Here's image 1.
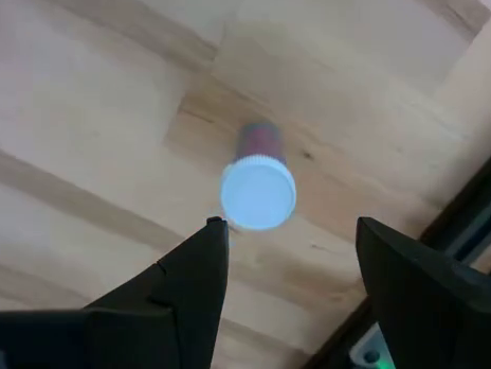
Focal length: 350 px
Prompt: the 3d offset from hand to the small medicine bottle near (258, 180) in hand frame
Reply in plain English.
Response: Move 14 millimetres left, 11 millimetres up and 18 millimetres forward.

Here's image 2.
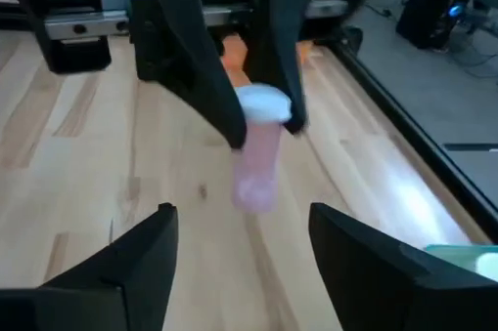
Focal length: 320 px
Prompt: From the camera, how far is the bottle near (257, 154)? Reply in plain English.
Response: Maybe 149 millimetres.

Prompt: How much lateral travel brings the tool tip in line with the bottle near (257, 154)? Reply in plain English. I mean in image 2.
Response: Around 6 millimetres right.

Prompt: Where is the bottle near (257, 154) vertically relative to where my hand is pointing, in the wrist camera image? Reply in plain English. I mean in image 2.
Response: About 8 millimetres up.

